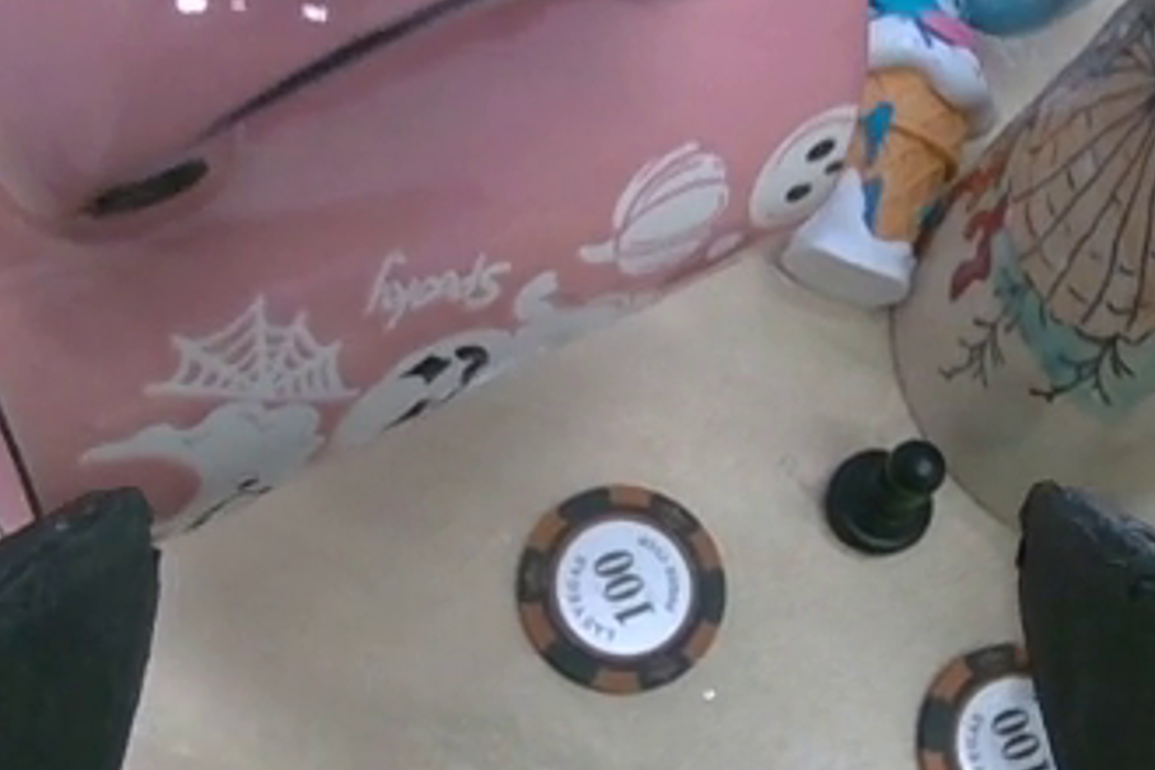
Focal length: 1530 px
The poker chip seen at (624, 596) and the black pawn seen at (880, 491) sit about 2.1 inches from each other.
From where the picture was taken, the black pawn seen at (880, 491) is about 11.3 inches away.
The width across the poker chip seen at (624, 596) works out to 1.5 inches.
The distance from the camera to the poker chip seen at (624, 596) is 11.5 inches.
